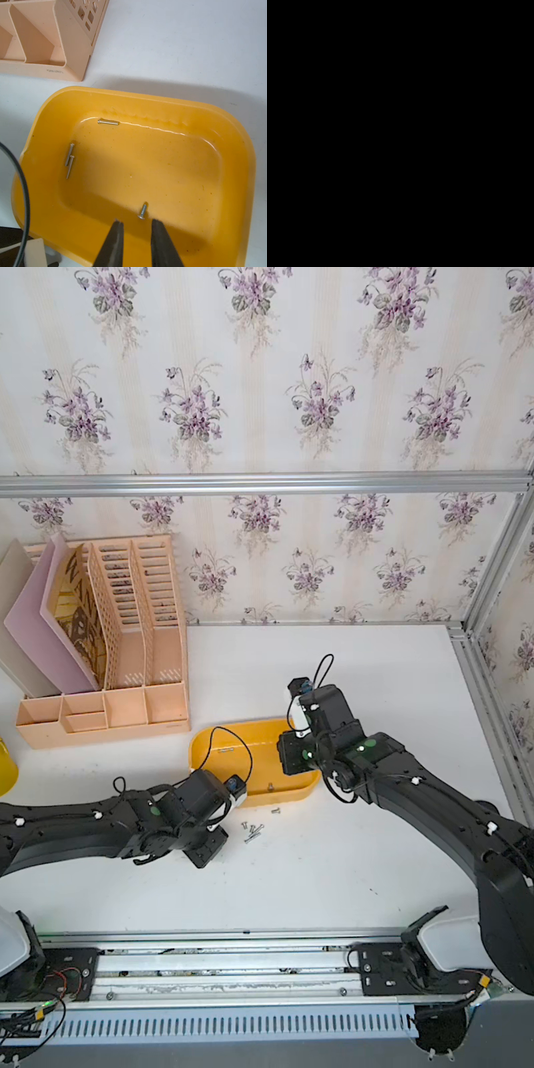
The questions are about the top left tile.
Along the gripper's pointing direction, the box at (142, 98) lies ahead of the fingertips by 119 mm.
The sideways correction needed to align the end effector with the box at (142, 98) is 9 mm to the right.
As shown by the wrist cam, the gripper reaches the box at (142, 98) in aim by moving up.
